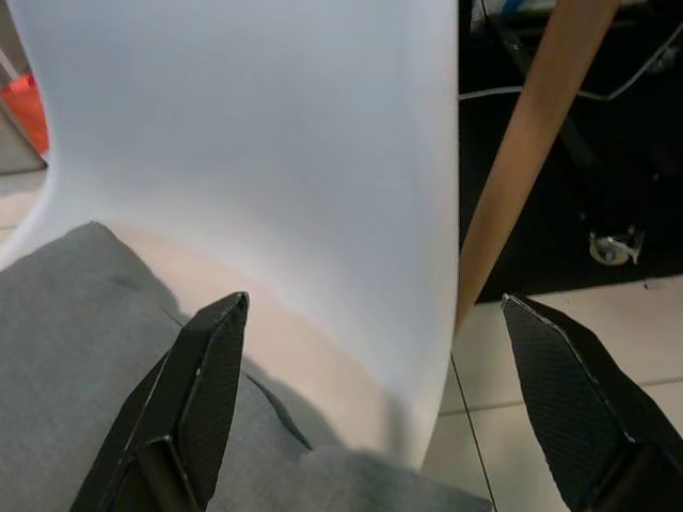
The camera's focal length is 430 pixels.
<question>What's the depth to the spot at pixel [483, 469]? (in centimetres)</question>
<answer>64 cm</answer>
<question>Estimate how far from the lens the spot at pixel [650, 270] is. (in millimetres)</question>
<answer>786 mm</answer>
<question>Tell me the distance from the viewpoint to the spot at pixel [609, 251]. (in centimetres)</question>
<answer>79 cm</answer>
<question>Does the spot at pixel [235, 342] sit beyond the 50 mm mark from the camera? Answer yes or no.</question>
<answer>yes</answer>
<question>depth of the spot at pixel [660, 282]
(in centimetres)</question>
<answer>78 cm</answer>
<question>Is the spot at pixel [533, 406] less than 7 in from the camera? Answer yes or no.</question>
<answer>yes</answer>
